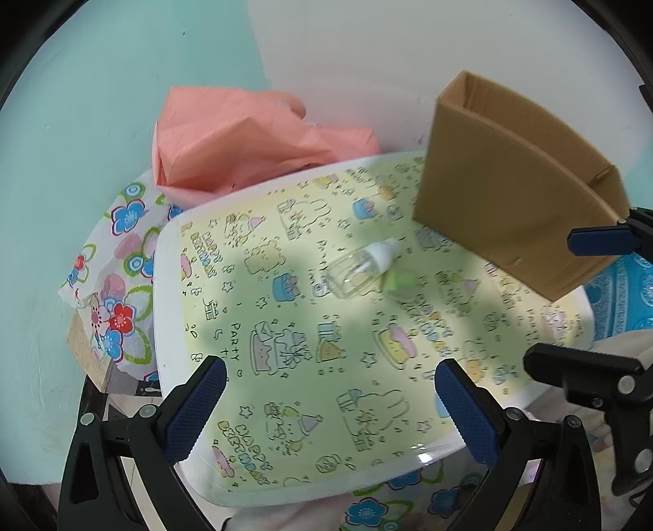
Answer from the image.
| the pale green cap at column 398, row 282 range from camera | 25.4 centimetres |
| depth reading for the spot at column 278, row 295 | 23.4 centimetres |
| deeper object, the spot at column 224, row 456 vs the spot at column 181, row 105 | the spot at column 181, row 105 |
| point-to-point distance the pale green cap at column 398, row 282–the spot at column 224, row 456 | 24.4 centimetres |
